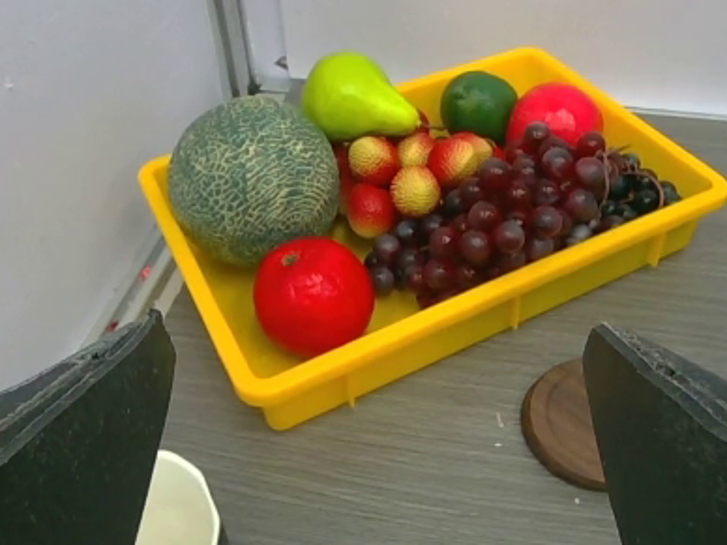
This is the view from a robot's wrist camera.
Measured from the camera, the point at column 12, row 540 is 9cm away.
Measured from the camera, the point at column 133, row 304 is 58cm away.
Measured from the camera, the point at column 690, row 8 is 64cm away.
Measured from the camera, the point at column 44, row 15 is 48cm away.
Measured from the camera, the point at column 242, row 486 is 43cm away.
